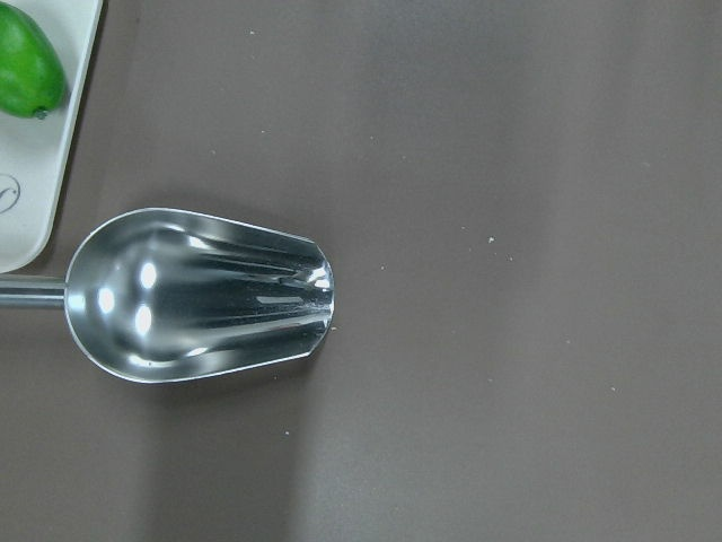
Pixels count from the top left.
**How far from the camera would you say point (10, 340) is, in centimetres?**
33.2cm

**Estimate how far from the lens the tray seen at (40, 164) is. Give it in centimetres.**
33.4cm

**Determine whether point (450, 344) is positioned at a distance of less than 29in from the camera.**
yes

